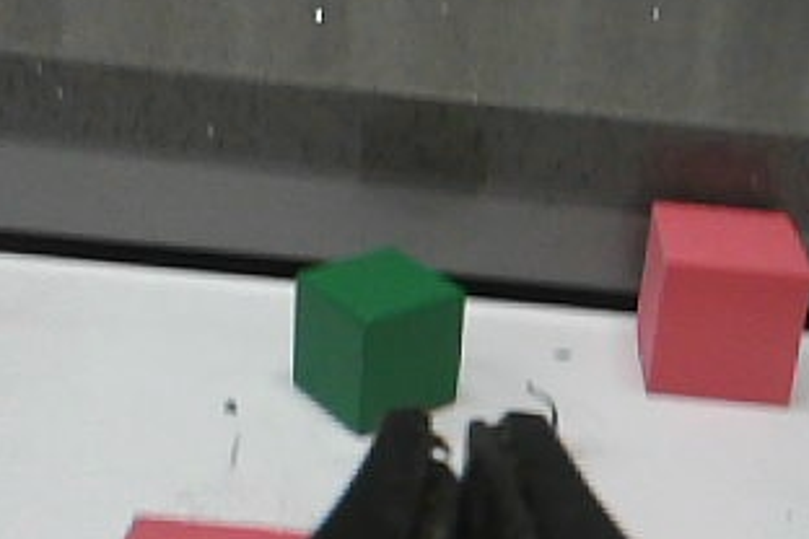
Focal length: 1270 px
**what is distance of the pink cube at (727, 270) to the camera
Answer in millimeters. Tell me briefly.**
Seen from the camera, the pink cube at (727, 270) lies at a depth of 503 mm.

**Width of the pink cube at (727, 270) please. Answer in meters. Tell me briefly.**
To grasp the pink cube at (727, 270), the gripper must open about 0.07 m.

